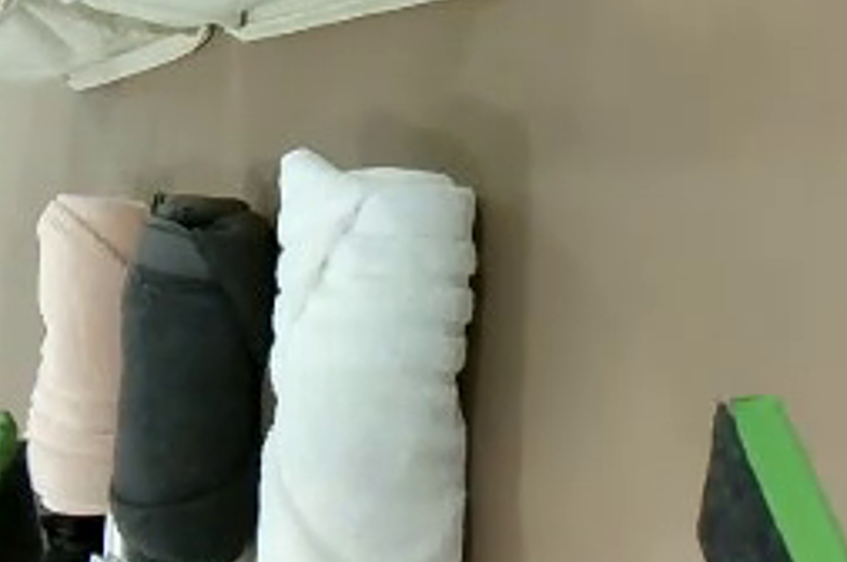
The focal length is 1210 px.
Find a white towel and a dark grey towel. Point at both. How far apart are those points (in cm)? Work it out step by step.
White towel: at (363, 459), depth ≈ 45.8 cm
Dark grey towel: at (199, 299), depth ≈ 61.3 cm
Offset in the image plane ≈ 9.6 cm
Depth offset = 61.3 - 45.8 = 15.5 cm
Total distance = sqrt(offset in the image plane^2 + depth offset^2) = sqrt(9.6^2 + 15.5^2) = 18.2 cm
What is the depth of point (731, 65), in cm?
40.8
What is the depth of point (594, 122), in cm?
46.3
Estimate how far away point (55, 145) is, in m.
1.027
